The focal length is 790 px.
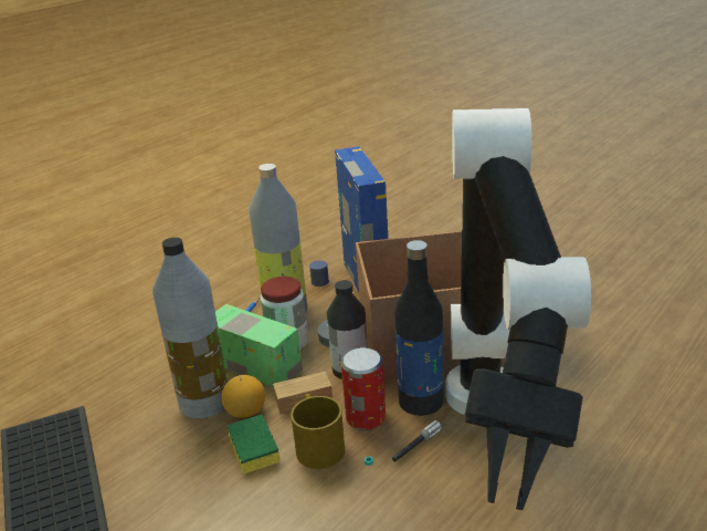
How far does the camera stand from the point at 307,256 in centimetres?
179.2

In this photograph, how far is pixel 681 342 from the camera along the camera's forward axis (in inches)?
56.06

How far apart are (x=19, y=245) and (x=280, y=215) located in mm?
805

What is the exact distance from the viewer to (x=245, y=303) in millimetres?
1638

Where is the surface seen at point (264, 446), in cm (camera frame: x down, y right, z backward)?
(27.8, -13.6, -123.1)

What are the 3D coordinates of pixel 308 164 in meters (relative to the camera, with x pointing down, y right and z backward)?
(-0.285, -0.125, -2.245)

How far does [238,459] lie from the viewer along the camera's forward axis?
1241 mm

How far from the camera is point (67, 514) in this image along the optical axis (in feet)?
3.809

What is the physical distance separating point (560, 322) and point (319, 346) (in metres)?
0.650

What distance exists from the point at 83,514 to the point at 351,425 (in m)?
0.414

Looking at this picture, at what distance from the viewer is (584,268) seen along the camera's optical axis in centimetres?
92.7

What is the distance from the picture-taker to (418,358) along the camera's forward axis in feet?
4.089

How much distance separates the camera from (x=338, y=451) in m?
1.221

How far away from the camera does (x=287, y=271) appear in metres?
1.517

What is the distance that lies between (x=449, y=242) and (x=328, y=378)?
34.4 cm

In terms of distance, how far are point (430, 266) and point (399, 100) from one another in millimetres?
1287

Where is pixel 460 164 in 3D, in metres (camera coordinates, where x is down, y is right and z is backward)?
(-0.126, 0.133, -0.981)
